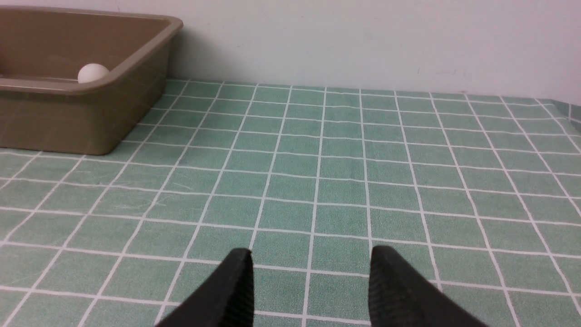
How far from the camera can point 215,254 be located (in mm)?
316

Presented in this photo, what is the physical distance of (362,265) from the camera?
0.313m

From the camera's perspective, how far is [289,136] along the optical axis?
1.523ft

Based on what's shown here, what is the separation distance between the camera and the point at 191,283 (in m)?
0.293

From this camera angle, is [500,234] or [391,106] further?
[391,106]

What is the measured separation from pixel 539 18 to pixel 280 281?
0.460 m

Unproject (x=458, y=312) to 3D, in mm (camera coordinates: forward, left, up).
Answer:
(81, -31, -28)

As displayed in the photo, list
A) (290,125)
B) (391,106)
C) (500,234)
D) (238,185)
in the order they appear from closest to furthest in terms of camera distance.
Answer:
(500,234), (238,185), (290,125), (391,106)

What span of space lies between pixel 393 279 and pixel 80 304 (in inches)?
10.07

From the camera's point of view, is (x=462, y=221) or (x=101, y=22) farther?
(x=101, y=22)

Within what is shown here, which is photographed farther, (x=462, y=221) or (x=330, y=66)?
(x=330, y=66)

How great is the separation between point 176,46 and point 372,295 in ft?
1.731

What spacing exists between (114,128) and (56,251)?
0.484ft

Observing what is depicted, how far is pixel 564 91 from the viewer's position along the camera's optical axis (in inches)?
22.09

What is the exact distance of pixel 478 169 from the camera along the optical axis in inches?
16.73

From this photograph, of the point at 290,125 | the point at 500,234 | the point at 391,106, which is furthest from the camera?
the point at 391,106

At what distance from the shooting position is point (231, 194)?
0.376 meters

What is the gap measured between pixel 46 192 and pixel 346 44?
1.267 ft

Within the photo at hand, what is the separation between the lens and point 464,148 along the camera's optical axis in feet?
1.504

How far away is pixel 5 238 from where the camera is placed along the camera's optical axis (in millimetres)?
322

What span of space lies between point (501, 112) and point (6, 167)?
564mm

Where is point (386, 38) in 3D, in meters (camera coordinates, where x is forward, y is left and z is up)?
(0.538, -0.113, 0.172)

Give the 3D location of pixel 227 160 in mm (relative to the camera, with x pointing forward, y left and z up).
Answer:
(423, 74, 11)
